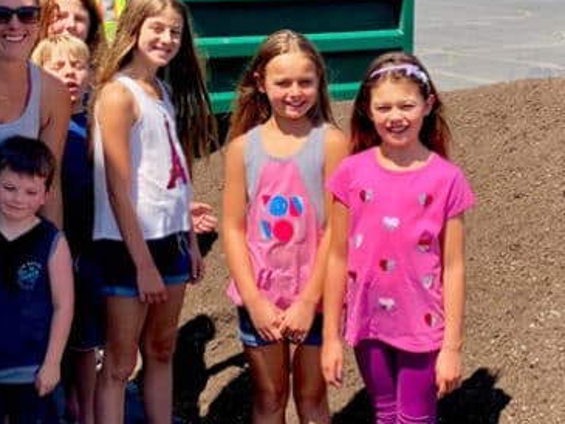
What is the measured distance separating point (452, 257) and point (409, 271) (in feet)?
0.42

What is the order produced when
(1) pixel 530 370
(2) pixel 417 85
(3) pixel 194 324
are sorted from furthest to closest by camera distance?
(3) pixel 194 324
(1) pixel 530 370
(2) pixel 417 85

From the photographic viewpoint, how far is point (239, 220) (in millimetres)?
3392

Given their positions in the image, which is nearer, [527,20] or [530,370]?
[530,370]

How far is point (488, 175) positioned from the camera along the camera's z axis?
16.0 feet

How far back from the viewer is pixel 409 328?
10.4ft

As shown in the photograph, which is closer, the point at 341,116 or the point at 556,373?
the point at 556,373

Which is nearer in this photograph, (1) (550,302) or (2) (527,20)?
(1) (550,302)

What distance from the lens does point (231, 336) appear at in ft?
15.9

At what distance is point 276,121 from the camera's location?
11.1 ft

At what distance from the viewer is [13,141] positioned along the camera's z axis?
320 cm

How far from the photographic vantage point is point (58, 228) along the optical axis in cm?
334

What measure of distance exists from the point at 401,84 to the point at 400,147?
0.19 meters

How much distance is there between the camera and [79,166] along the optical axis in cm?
370

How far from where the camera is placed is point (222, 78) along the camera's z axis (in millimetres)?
6311

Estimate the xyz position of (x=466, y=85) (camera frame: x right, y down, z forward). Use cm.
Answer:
(199, -136, 1191)

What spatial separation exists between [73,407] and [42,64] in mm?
1361

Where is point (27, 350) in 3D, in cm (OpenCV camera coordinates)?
(-73, 39, 331)

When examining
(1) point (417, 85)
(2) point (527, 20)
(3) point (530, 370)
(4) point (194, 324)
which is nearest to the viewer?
(1) point (417, 85)

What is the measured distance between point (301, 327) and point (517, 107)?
2.60 meters

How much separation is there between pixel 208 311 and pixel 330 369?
1879mm

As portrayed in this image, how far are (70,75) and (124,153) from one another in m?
0.43

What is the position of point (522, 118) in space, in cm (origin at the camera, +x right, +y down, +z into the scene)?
(116, -45, 533)
